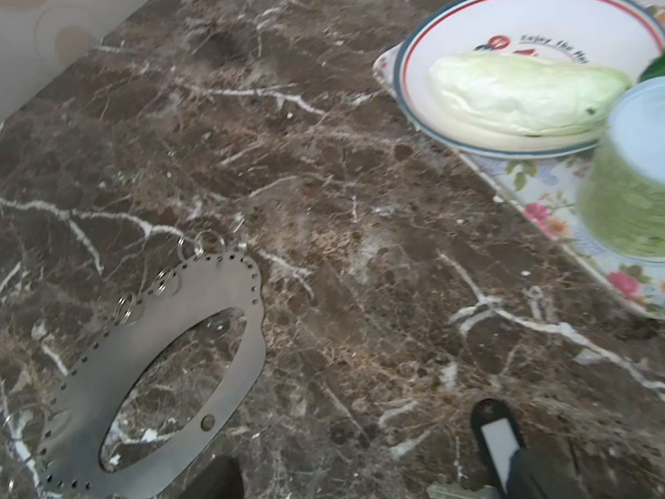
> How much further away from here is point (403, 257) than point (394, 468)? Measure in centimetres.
6.3 centimeters.
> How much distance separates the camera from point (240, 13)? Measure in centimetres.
49.2 centimeters.
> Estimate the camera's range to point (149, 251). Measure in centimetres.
31.7 centimeters.
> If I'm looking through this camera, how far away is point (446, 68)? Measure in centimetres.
26.0 centimeters.
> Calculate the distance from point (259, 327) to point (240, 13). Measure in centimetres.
40.8 centimeters.
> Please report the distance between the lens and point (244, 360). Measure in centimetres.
24.3 centimeters.
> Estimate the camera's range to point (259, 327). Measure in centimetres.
25.2 centimeters.
